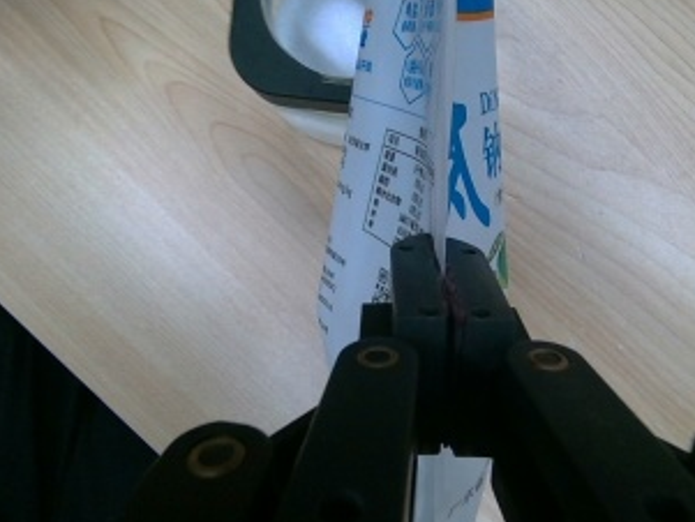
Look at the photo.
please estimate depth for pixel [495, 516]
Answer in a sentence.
From the lens, pixel [495, 516] is about 23.7 centimetres away.
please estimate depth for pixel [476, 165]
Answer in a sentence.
From the lens, pixel [476, 165] is about 11.8 centimetres away.
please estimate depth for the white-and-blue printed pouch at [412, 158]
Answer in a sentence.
From the lens, the white-and-blue printed pouch at [412, 158] is about 13.0 centimetres away.
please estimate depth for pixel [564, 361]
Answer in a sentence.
From the lens, pixel [564, 361] is about 7.1 centimetres away.
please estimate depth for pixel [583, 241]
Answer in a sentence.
From the lens, pixel [583, 241] is about 23.0 centimetres away.
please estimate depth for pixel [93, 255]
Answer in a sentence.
From the lens, pixel [93, 255] is about 26.0 centimetres away.
